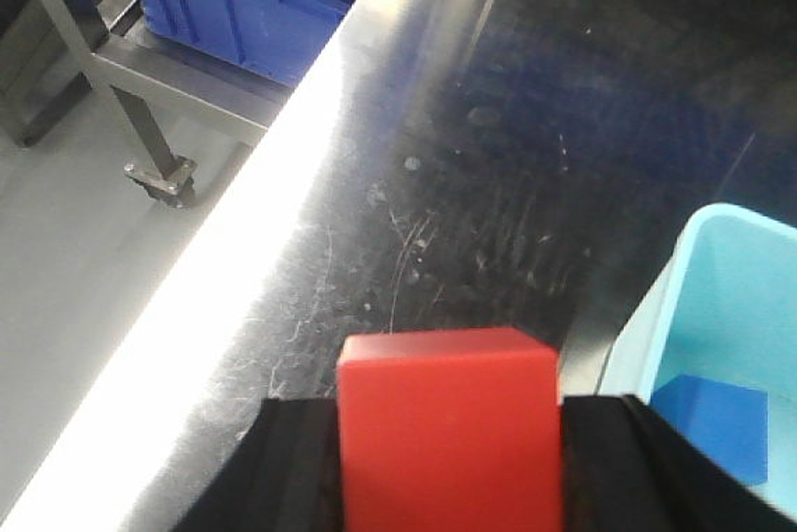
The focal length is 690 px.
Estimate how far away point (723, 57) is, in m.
0.364
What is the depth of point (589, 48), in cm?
35.9
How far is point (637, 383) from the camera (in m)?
0.197
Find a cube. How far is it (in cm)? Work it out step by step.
Position in the image: (450, 461)
Edges: (341, 462), (560, 449)
Span in the image = √((560 - 341)² + (462 - 449)²) = 219 px
Real span ≈ 3.3 cm
Depth = focal length · real span / span in the image = 690 · 3.3 / 219 = 10.4 cm
